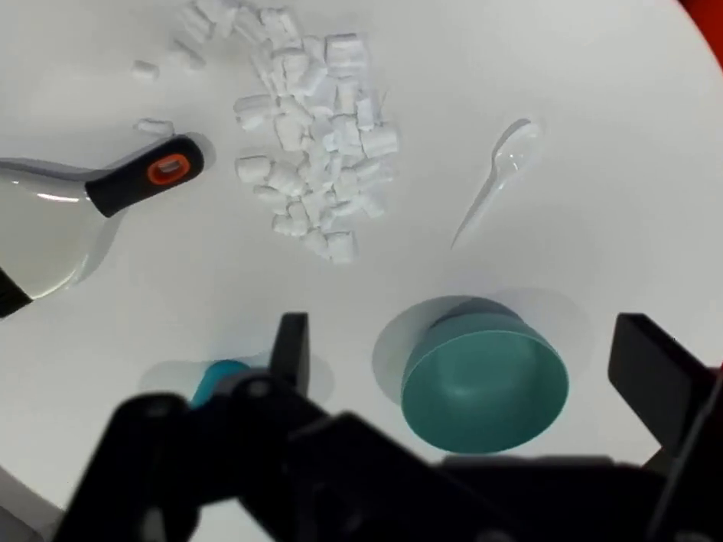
Depth comparison of the green bowl at x=486, y=391 and the white spoon at x=500, y=167: the farther is the green bowl.
The direct distance between the point at x=305, y=296 and the green bowl at x=486, y=391 works out to 23.7 cm.
The range from the camera to the brush at x=24, y=223 is 49.0 cm.
Of the point at x=305, y=296 and the point at x=206, y=79, the camera is closer to the point at x=206, y=79.
From the lens, the point at x=197, y=34 is about 44.1 cm away.
